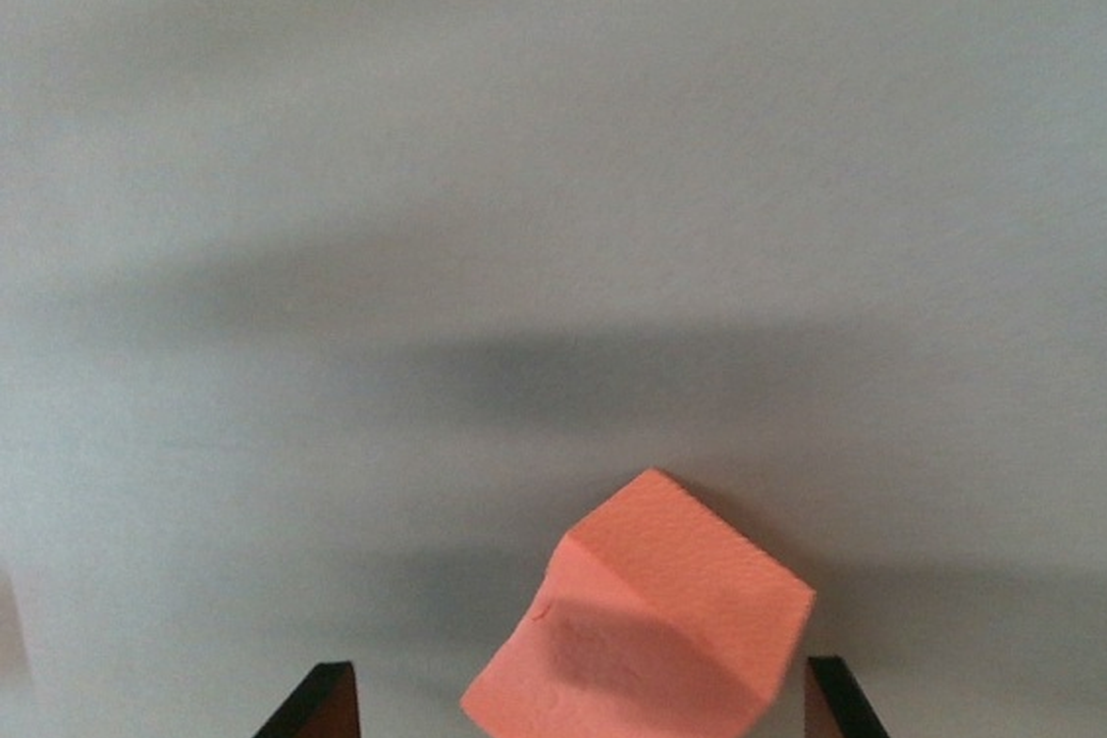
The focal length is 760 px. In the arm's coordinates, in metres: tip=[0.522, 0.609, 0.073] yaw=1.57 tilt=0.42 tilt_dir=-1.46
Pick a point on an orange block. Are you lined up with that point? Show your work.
Orange block: at (640, 676)
Where the gripper would land: (624, 629)
Offset right in the image ≈ 0.005 m
Offset up in the image ≈ -0.011 m
Image right, in the arm's axes = (cos(yaw), sin(yaw)) = (cos(1.57), sin(1.57)) = (0.001, 1.000)
Image up, in the arm's axes = (-sin(yaw), cos(yaw)) = (-1.000, 0.001)
Move = offset right · image right + offset up · image up = 0.005 · (0.001, 1.000) + (-0.011) · (-1.000, 0.001) = (0.011, 0.005) m
Goal = tip + move = (0.522, 0.609) + (0.011, 0.005) = (0.533, 0.614) m
Distance to move = √(0.011² + 0.005²) = 0.012 m
Lined up (within 0.02 m)? 0.012 < 0.02, so yes
